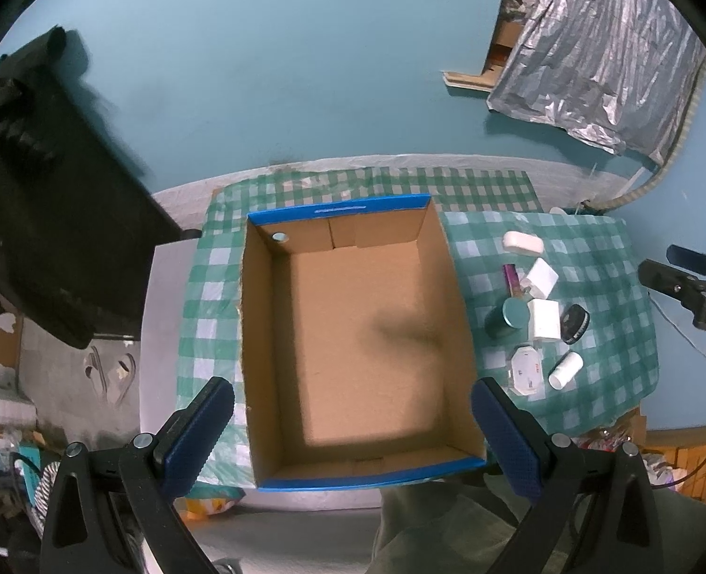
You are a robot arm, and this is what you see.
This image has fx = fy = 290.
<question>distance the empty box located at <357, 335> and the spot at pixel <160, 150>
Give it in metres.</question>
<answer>I get 0.86 metres.</answer>
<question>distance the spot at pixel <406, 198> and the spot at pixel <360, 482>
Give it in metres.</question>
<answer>I get 0.31 metres.</answer>
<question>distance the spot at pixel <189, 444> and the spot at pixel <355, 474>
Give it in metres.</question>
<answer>I get 0.25 metres.</answer>
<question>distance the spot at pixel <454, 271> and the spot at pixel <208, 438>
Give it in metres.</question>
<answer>I get 0.28 metres.</answer>
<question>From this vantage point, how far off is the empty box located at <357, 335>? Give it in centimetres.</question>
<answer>Maybe 39 centimetres.</answer>
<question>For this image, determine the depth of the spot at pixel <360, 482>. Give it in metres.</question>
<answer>I'd estimate 0.23 metres.</answer>
